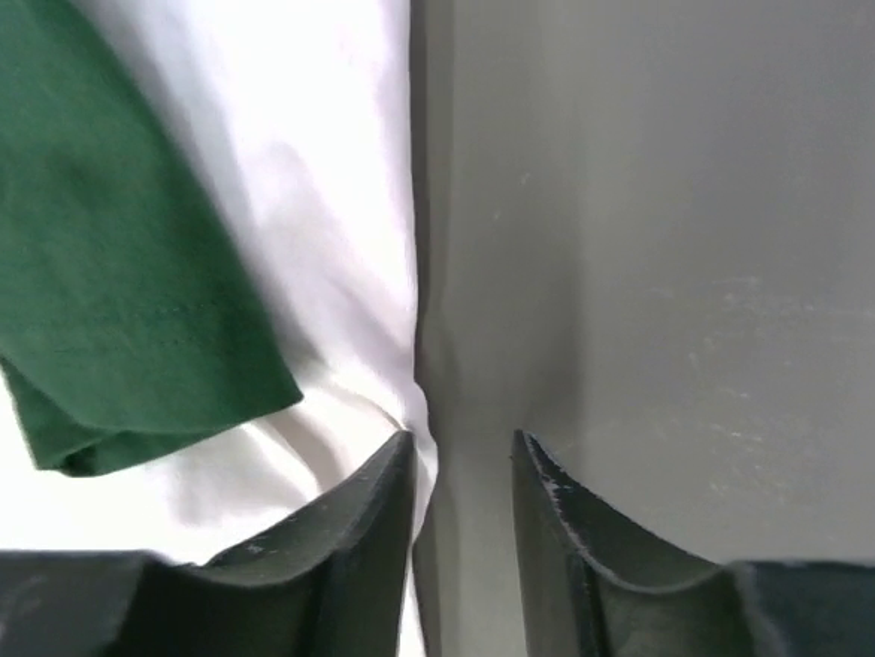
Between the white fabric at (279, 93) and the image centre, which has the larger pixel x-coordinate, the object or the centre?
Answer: the centre
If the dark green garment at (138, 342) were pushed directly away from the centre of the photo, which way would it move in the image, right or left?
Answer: left
